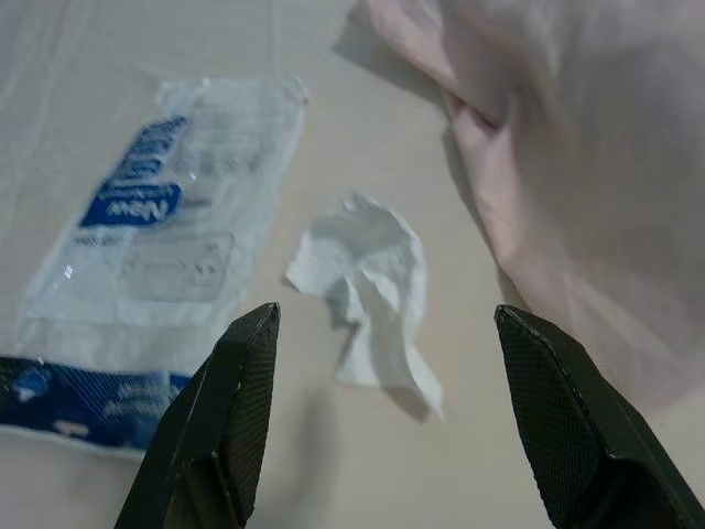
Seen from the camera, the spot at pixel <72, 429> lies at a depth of 0.261 m.
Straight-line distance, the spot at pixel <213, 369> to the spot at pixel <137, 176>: 0.332 m.
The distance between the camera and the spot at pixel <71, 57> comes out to 0.506 m.
